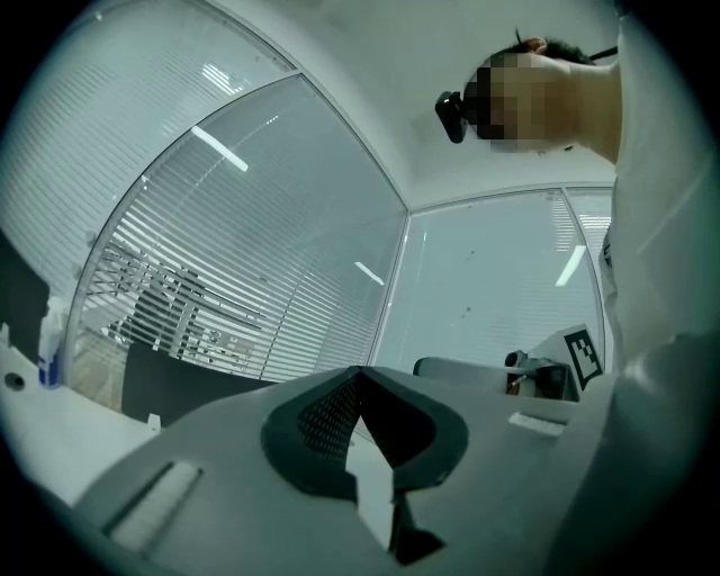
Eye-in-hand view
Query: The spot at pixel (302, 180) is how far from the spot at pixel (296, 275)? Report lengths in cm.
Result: I'd say 40.9 cm.
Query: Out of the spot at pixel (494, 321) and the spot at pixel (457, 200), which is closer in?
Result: The spot at pixel (494, 321) is in front.
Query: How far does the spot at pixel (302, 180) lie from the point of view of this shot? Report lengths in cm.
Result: The camera is 64.1 cm from the spot at pixel (302, 180).
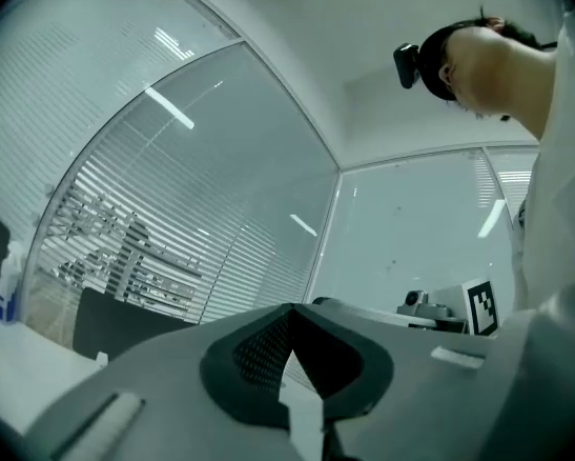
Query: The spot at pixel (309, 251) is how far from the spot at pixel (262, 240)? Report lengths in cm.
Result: I'd say 38.8 cm.
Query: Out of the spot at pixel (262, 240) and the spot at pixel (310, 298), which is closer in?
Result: The spot at pixel (262, 240) is in front.
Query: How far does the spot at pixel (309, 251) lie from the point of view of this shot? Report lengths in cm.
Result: The camera is 104.0 cm from the spot at pixel (309, 251).
